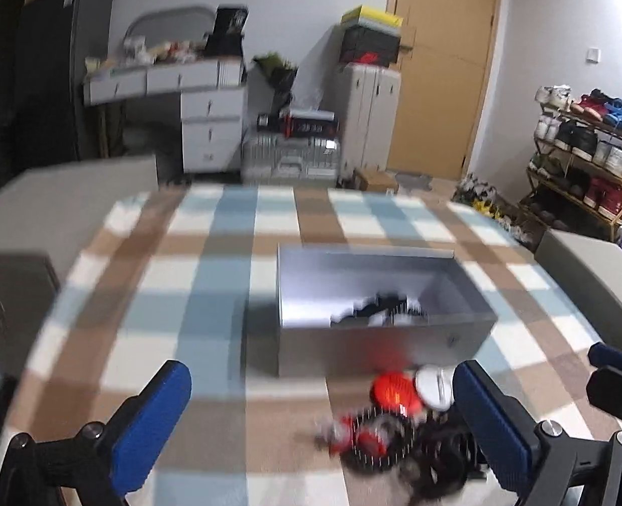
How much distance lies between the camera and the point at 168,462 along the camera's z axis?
15.3cm

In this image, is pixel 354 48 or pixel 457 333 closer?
pixel 457 333

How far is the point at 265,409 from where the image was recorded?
201 millimetres

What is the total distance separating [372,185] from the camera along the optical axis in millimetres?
1459

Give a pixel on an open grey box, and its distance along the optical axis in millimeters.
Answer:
[361, 253], 280 millimeters

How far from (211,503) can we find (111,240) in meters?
0.357

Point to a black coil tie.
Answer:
(382, 311)

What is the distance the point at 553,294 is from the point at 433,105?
2.082m

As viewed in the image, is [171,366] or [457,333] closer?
[171,366]

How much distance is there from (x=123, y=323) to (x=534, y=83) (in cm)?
242.7

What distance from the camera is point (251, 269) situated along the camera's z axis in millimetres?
343

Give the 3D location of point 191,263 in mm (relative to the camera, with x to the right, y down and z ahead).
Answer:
(-139, 11, 341)

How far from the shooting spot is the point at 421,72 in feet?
6.078

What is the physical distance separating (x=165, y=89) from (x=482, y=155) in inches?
90.41

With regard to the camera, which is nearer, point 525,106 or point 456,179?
point 525,106

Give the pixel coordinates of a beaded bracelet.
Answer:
(372, 441)

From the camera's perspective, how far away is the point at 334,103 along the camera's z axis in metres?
1.742

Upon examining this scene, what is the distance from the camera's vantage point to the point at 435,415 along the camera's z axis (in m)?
0.200

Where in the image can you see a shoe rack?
[588, 160]

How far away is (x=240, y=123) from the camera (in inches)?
60.00

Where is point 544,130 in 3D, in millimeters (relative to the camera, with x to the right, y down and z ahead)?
(1205, -674, 1185)
